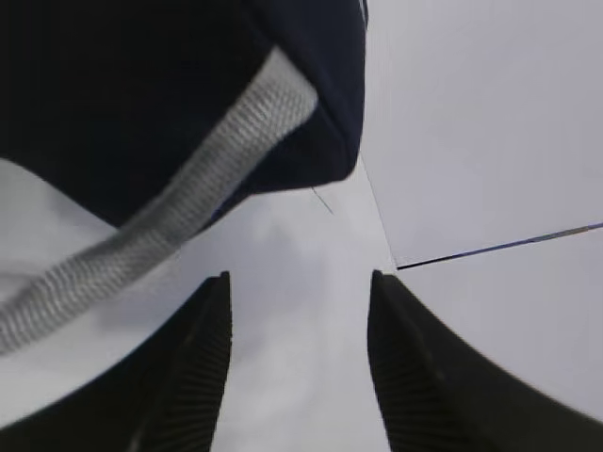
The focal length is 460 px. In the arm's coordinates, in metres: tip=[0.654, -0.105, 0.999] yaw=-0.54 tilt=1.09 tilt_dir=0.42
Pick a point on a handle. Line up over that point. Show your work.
Handle: at (161, 227)
Spot straight below the gripper: (9, 357)
Error right in the image ≈ -0.024 m, after correcting for the viewing angle (in raw pixels, the point is right of the landing spot)
Error up in the image ≈ 0.023 m
Image right, in the arm's axes = (cos(yaw), sin(yaw)) = (cos(-0.54), sin(-0.54)) = (0.858, -0.514)
Image up, in the arm's axes = (-sin(yaw), cos(yaw)) = (0.514, 0.858)
Move = error right × image right + error up × image up = -0.024 × (0.858, -0.514) + 0.023 × (0.514, 0.858) = (-0.009, 0.032) m
Goal = tip + move = (0.654, -0.105) + (-0.009, 0.032) = (0.645, -0.073) m
Distance to move = √((-0.009)² + 0.032²) = 0.033 m
Lined up already (within 0.02 m)? 0.033 ≥ 0.02, so no
